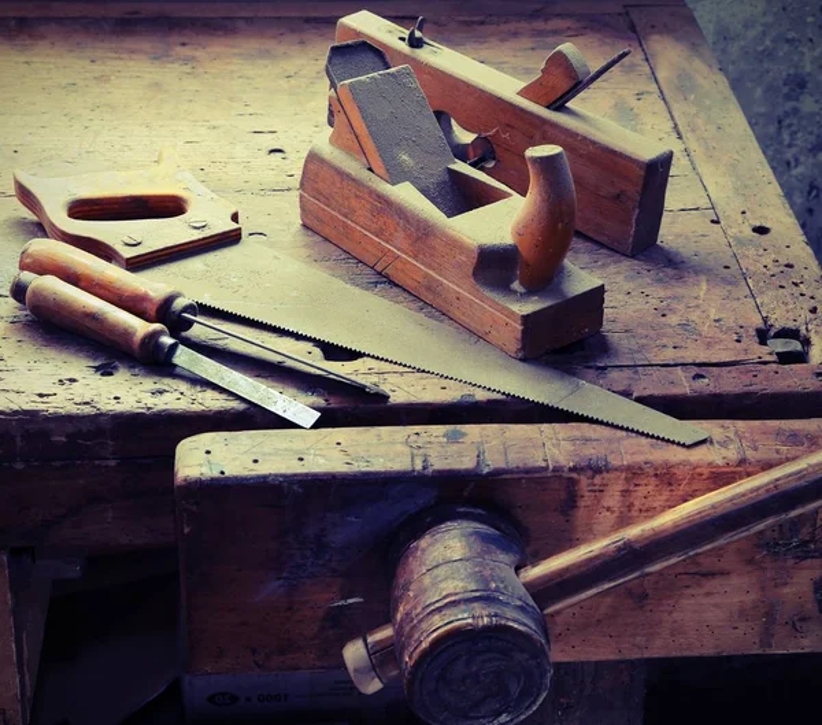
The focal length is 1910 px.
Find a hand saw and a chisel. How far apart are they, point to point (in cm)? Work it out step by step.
Hand saw: at (392, 332), depth ≈ 131.7 cm
Chisel: at (143, 296), depth ≈ 129.2 cm
Gap across the image ≈ 17.0 cm
Depth gap = 131.7 − 129.2 = 2.5 cm
Straight-line distance = √(gap across the image² + depth gap²) = √(17.0² + 2.5²) = 17.2 cm
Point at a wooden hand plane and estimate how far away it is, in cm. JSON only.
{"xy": [526, 125], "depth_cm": 144.3}
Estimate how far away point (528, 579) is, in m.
1.17
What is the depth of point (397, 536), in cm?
121.7
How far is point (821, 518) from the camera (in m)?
1.24
